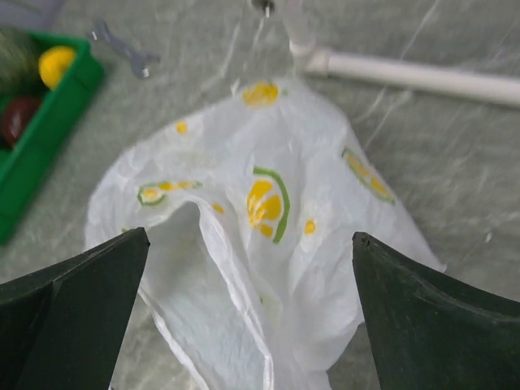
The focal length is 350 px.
The straight-line distance between the gripper tips and the plastic bag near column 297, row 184 is 15.6 cm.
